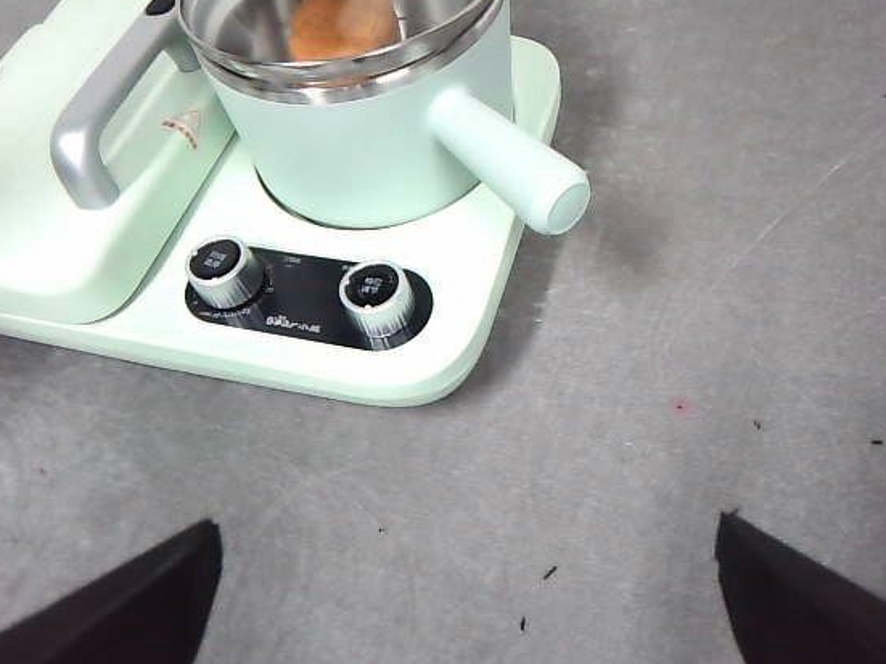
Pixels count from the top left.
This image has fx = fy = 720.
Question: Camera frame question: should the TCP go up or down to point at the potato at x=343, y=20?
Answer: up

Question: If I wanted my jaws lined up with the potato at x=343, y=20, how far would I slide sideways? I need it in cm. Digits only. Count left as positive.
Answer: 6.1

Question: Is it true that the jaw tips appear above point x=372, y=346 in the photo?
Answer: no

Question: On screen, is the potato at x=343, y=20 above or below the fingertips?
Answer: above

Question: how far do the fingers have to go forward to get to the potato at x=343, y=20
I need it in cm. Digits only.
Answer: 28.5

